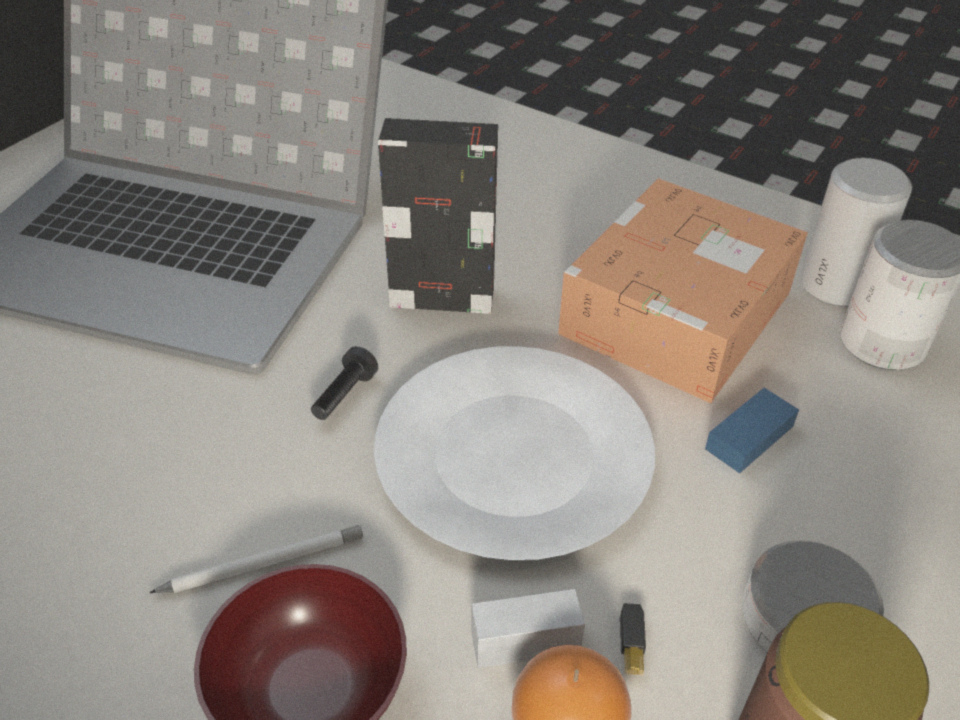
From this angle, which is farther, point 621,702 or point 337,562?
point 337,562

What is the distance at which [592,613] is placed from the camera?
0.650 m

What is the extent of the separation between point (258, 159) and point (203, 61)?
109 millimetres

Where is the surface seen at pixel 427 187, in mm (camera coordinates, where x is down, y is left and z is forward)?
(-141, 43, 781)

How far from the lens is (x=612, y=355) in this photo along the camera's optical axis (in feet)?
2.712

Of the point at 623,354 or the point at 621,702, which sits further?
the point at 623,354

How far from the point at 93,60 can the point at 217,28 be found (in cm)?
14.8

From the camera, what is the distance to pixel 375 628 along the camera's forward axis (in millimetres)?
616

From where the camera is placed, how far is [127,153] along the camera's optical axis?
1.008 m

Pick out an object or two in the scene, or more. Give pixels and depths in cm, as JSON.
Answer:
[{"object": "can", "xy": [851, 226], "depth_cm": 82.1}, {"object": "block", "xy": [525, 626], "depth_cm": 60.3}]

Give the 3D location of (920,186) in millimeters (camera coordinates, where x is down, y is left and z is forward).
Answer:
(-469, -1190, 2584)

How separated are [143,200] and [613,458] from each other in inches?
21.89

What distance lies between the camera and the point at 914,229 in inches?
30.91

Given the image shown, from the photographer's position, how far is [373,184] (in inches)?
40.12

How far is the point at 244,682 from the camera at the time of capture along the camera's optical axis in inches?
23.68

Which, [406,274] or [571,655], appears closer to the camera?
[571,655]

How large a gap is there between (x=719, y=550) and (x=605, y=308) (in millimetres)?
222

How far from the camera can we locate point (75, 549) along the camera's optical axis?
2.240ft
